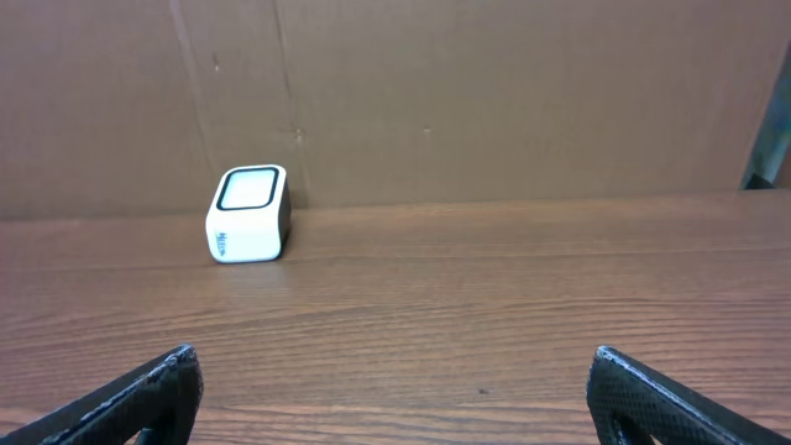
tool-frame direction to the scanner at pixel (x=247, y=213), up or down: Down.
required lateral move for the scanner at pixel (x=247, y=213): Left.
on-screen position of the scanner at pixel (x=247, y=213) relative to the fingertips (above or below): Above.
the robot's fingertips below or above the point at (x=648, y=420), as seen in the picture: Above.
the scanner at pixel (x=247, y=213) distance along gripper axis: 0.377 meters.
